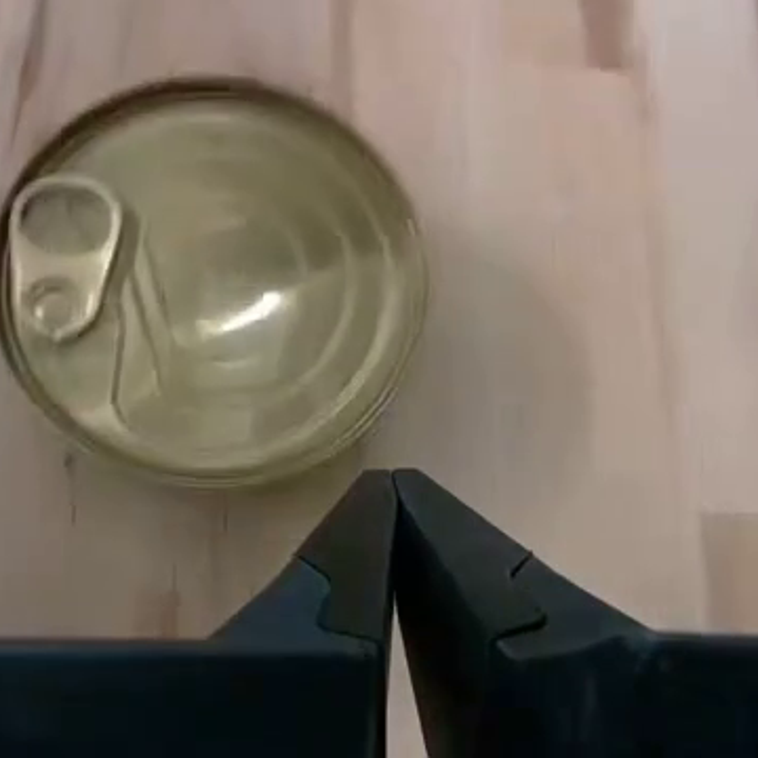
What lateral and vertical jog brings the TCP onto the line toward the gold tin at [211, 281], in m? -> 0.035 metres to the left and 0.028 metres up.
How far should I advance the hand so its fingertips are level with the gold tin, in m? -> Approximately 0.039 metres.
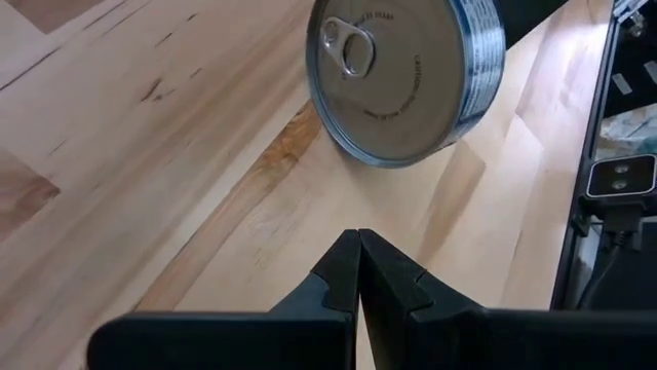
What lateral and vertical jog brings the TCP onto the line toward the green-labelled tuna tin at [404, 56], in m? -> 0.017 metres to the right and 0.059 metres up.
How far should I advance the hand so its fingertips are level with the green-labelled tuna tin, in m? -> Approximately 0.034 metres.
